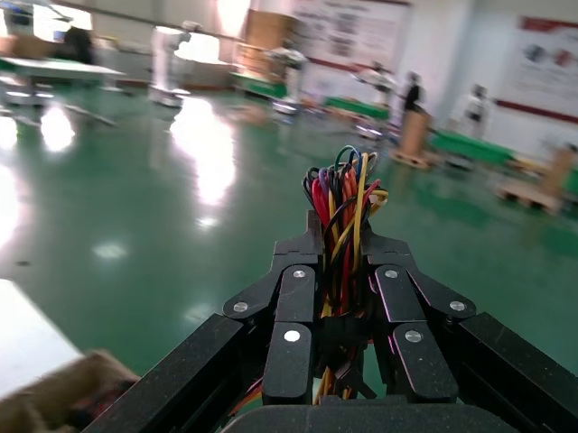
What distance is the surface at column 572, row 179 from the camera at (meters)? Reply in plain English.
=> It's 4.85 metres away.
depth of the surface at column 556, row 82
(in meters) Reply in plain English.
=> 6.00 metres from the camera.
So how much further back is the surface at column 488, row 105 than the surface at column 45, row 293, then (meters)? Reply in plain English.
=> by 4.52 metres
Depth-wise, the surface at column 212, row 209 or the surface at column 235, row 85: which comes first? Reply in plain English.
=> The surface at column 212, row 209 sits closer.
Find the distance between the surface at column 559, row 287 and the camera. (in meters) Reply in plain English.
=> Maybe 3.10 metres.
